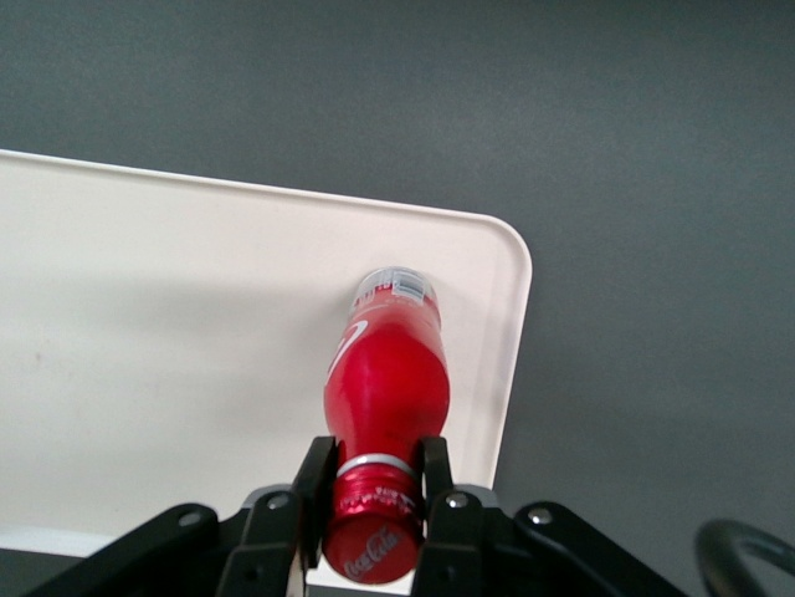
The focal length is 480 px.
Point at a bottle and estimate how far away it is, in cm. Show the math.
Location: (384, 386)
Opposite edges: (328, 425), (442, 426)
Size in pixels = sqrt((442 - 328)^2 + (426 - 425)^2) = 114 px
Actual size ≈ 3.9 cm
Distance from the camera = focal length * actual size / size in pixels = 480 * 3.9 / 114 = 16.4 cm
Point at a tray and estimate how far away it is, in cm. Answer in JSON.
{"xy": [163, 323], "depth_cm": 30.9}
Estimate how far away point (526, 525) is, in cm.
10.0
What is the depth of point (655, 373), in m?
0.32
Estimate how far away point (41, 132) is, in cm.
28.7
